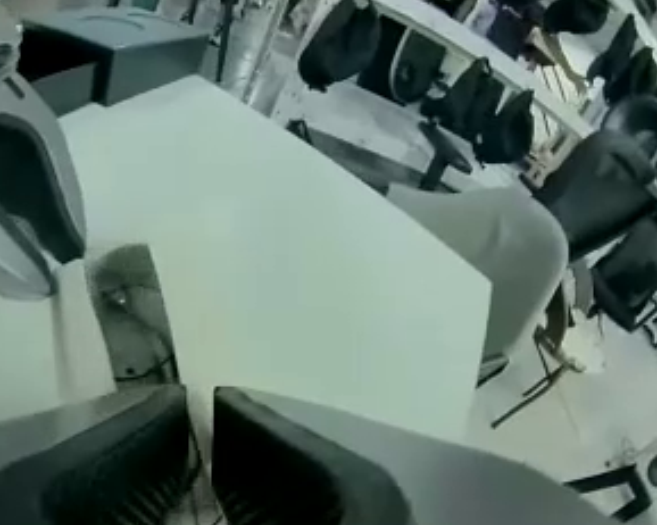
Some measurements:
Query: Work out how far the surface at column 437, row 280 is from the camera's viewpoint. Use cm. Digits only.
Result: 37.6
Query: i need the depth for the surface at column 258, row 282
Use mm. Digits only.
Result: 248
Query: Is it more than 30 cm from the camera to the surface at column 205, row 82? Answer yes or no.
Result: yes
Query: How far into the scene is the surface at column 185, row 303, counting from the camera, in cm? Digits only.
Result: 20.2
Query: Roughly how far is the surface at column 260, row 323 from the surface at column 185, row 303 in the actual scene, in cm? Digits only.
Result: 5.1
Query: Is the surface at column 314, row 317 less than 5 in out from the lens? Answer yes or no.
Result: no
